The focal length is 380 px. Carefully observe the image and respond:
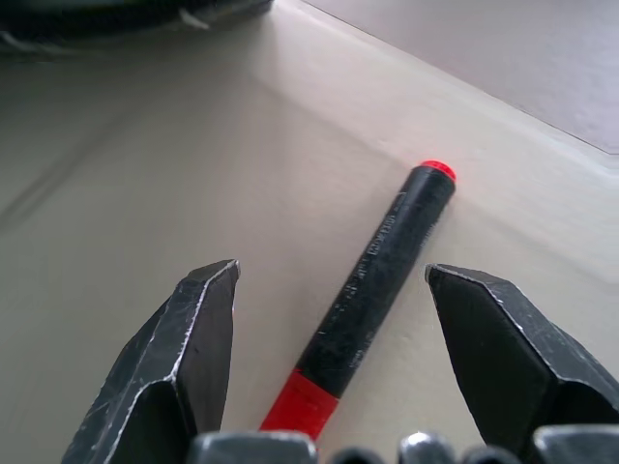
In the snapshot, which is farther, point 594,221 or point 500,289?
point 594,221

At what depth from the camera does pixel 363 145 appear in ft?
0.486

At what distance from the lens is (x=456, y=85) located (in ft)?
0.512

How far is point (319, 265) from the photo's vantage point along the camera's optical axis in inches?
5.32

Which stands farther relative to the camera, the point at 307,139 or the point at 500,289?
the point at 307,139

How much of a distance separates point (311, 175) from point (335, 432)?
8.9cm

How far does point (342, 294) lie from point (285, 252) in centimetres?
2.8

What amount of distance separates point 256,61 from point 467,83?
3.47 inches

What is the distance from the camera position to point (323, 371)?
0.111m

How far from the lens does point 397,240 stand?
0.125 m

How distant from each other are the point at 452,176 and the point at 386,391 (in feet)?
0.253

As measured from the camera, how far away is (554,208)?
13.9 centimetres

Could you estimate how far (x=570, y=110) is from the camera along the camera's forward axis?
0.153 metres

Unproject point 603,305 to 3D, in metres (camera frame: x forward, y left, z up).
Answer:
(0.128, -0.101, -0.025)

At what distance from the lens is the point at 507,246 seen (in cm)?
13.4

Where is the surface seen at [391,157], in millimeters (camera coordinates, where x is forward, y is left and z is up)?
(146, -33, 29)

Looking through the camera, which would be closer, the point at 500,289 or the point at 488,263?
the point at 500,289

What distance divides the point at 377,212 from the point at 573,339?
83mm

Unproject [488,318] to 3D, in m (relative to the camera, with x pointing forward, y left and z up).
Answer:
(0.073, -0.035, -0.017)

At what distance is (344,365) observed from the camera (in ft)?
0.368

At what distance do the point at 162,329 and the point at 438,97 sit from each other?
0.139 metres
